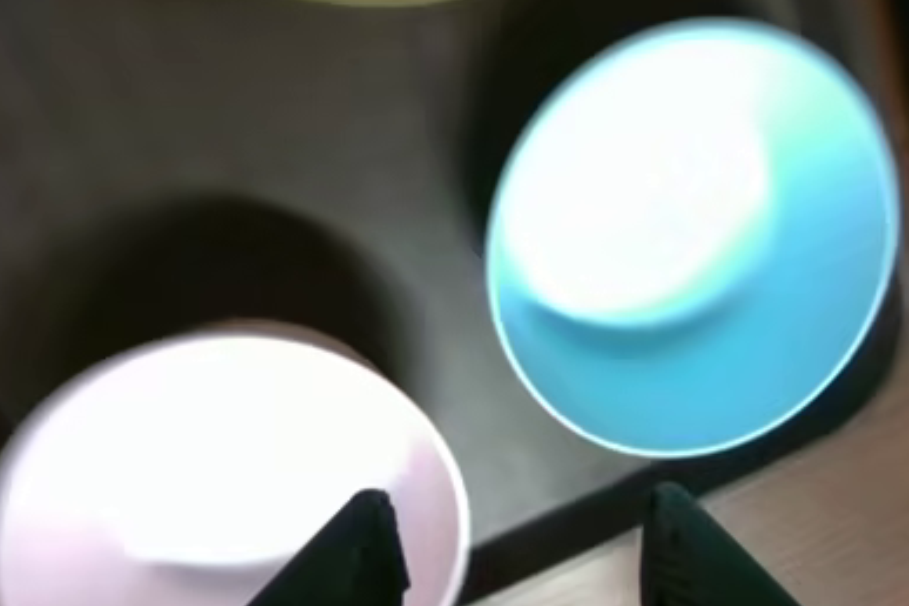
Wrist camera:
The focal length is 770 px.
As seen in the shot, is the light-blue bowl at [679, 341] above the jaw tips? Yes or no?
Yes

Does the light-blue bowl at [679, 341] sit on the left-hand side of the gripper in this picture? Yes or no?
No

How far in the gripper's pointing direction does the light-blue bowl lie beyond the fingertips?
About 144 millimeters

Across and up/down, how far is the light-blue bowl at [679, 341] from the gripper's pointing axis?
Right 58 millimeters, down 64 millimeters

